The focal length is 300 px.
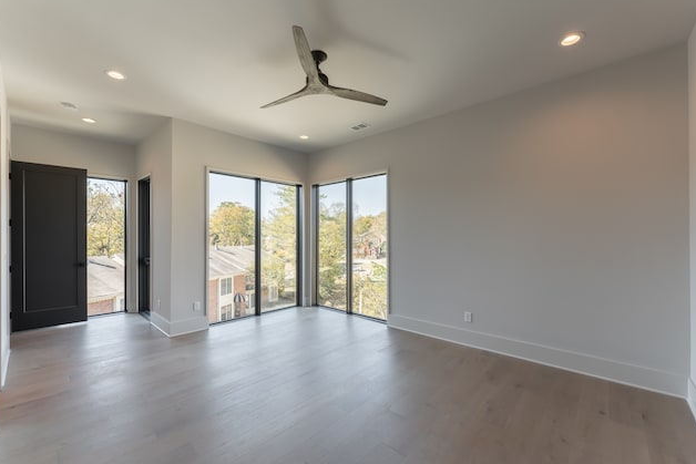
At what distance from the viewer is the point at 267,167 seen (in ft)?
17.1

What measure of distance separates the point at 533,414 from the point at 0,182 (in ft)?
16.0

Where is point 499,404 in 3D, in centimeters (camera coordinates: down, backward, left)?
(138, -244, -121)

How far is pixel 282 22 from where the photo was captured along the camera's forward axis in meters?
2.23

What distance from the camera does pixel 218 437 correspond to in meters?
2.03

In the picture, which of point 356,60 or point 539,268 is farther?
point 539,268

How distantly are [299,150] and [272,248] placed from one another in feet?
6.18

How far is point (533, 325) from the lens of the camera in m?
3.24

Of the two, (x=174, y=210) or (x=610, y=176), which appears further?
(x=174, y=210)

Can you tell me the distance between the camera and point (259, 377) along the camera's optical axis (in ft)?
9.46

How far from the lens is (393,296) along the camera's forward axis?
4.46 m

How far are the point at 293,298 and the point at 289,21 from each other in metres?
4.57

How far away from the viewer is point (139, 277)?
207 inches

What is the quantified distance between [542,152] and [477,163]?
67cm

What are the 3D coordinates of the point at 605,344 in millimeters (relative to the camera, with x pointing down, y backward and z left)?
(1053, -2848, -2398)

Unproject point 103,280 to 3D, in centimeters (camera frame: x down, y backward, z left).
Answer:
(81, -506, 408)

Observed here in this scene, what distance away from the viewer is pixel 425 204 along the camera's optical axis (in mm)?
4132

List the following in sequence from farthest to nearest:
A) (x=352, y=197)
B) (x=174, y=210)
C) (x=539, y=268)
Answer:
(x=352, y=197) > (x=174, y=210) > (x=539, y=268)

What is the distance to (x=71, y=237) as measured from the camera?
4.48 metres

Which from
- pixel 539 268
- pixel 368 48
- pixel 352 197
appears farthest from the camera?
pixel 352 197

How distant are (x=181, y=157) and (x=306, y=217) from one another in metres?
2.39

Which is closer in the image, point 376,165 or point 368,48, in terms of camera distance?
point 368,48

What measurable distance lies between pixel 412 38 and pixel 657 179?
242cm
